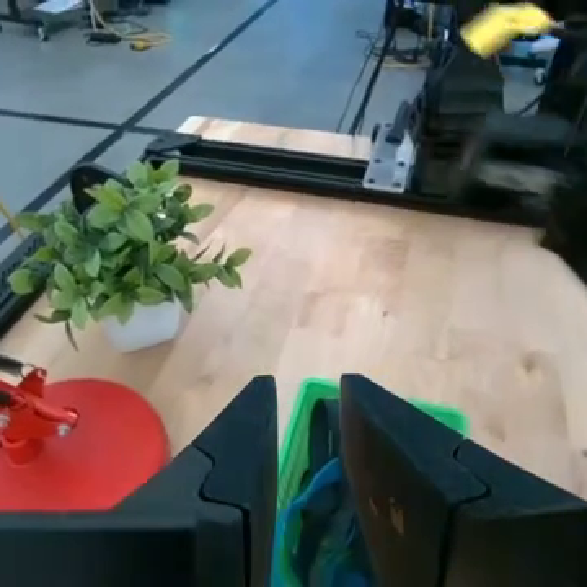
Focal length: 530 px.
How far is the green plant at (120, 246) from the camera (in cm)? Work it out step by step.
Real size ~ 8.7 cm
Edges: (94, 187), (145, 303)
Apparent size = sqrt((145 - 94)**2 + (303 - 187)**2) = 127 px
Depth = focal length * real size / apparent size = 530 * 8.7 / 127 = 36.3 cm
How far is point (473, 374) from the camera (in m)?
0.45
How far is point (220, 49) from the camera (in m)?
3.72
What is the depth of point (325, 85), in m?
3.19
